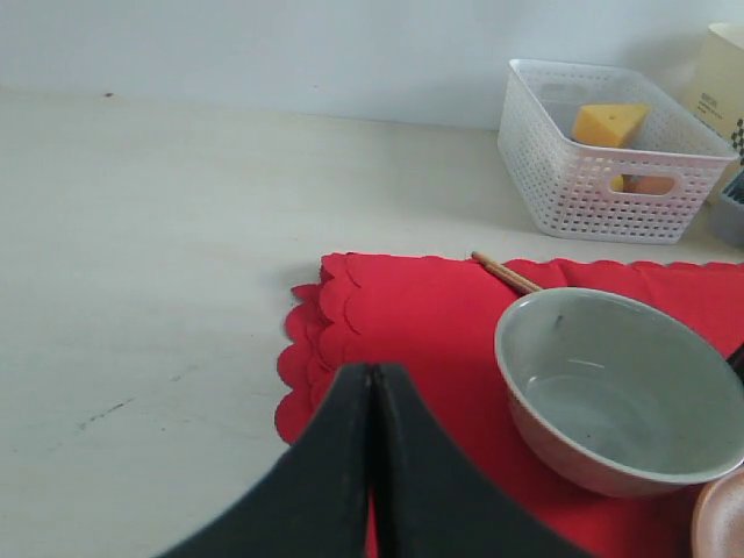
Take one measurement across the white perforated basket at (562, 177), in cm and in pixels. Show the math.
True span ≈ 22.4 cm
Edges: (497, 144), (728, 163)
Span in pixels = √((728 − 497)² + (163 − 144)²) = 232 px
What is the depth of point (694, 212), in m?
0.490
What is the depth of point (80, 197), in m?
0.475
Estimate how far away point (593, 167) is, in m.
0.453
